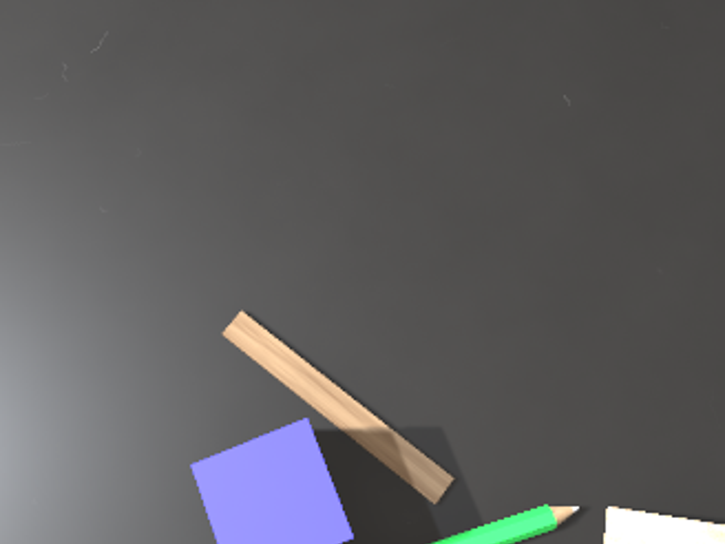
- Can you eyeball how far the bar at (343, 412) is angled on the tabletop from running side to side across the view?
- 38°
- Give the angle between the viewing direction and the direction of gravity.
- 16°
